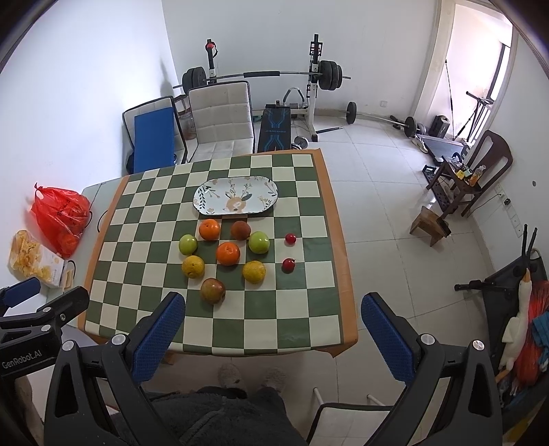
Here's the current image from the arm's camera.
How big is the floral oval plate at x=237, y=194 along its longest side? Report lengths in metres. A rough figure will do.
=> Approximately 0.28 m
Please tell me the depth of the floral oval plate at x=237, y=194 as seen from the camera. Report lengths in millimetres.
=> Approximately 687 mm
